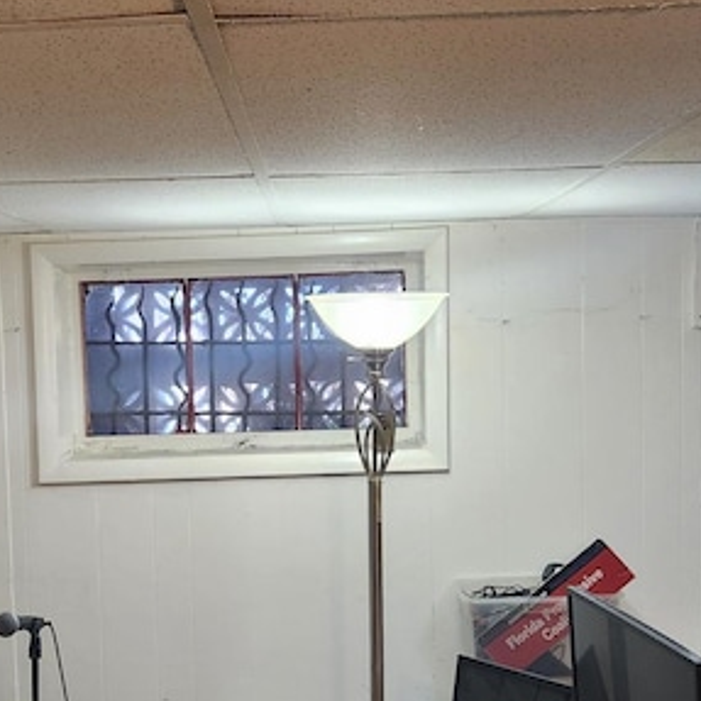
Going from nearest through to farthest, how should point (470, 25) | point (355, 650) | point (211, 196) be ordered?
point (470, 25) < point (211, 196) < point (355, 650)

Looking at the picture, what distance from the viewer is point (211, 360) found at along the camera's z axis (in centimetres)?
354

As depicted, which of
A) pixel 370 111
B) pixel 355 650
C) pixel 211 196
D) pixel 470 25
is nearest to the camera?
pixel 470 25

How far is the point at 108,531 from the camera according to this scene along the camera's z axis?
3.37 m

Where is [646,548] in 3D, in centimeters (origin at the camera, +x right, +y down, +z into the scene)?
(85, 58, 344)

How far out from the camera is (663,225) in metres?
3.46

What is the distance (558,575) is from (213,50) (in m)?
2.35

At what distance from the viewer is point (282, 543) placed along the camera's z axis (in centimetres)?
340

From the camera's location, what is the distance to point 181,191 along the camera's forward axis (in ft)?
8.38

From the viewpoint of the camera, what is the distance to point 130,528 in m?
3.37

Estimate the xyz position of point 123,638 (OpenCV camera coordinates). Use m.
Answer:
(-0.67, 0.85, 3.37)

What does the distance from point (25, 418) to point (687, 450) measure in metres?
1.92

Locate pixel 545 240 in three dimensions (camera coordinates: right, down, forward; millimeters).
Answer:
(549, -305, 3458)

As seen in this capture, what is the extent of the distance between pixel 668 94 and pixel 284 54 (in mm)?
618

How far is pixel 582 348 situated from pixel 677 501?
20.5 inches

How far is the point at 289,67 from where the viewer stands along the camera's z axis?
1427 millimetres

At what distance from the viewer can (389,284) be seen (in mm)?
3546

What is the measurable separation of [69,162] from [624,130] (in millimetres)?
946

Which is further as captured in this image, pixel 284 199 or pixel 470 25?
pixel 284 199

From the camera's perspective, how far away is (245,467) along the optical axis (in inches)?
134

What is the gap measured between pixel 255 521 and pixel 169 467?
0.97 feet

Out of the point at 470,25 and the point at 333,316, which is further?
the point at 333,316

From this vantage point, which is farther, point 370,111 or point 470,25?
point 370,111
